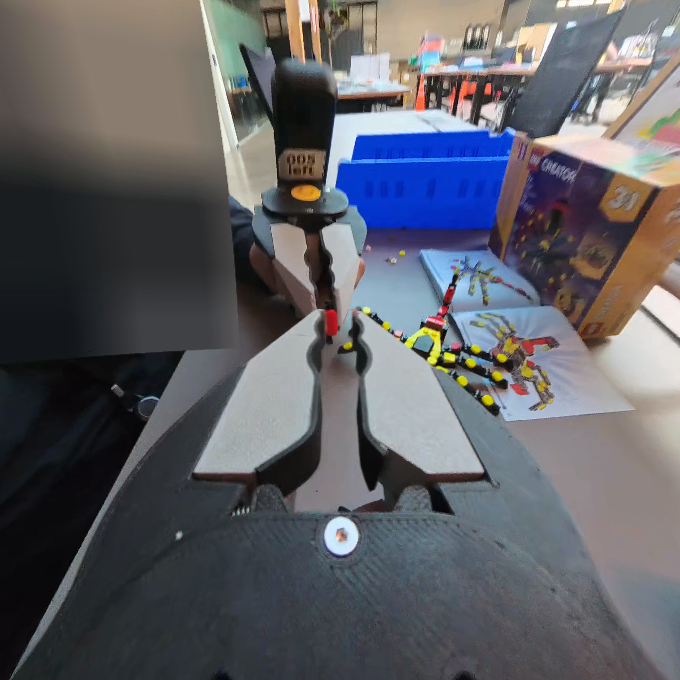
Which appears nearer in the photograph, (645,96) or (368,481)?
(368,481)

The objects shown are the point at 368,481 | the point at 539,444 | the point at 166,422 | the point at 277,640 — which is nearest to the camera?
the point at 277,640

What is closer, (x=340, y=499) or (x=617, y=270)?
(x=340, y=499)

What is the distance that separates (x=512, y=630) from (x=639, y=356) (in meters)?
0.33

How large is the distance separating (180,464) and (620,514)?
0.25 meters

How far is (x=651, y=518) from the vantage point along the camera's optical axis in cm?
17.1

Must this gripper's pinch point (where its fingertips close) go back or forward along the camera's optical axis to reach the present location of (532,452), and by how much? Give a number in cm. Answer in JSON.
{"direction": "forward", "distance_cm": 5.1}

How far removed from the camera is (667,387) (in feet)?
0.77

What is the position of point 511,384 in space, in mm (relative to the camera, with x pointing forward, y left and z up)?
(245, -148, -38)

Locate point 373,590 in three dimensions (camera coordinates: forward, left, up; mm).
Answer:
(43, -5, -38)

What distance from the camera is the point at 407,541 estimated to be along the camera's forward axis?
0.05 metres

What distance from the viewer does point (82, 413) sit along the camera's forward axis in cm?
27.2

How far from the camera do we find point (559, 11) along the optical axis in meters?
4.43

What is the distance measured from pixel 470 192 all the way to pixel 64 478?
0.58 m

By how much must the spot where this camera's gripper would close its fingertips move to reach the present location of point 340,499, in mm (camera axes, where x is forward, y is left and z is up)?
(35, -1, -119)

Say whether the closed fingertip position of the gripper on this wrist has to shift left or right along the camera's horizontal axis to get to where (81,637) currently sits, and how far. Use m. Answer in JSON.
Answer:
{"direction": "left", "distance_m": 0.037}

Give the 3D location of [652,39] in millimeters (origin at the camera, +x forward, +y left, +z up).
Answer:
(3595, -3939, 3792)

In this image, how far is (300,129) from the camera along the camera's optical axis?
21.3cm

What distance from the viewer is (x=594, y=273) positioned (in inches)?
9.49

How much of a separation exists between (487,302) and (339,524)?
1.041 ft

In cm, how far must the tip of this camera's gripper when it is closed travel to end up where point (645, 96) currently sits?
42.5

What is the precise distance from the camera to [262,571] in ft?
0.15

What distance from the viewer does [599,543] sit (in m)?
0.16

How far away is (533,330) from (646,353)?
0.10 m

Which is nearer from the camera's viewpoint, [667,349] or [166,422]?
[166,422]

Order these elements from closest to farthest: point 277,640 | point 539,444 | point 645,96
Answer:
point 277,640 → point 539,444 → point 645,96

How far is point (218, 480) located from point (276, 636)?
1.24 inches
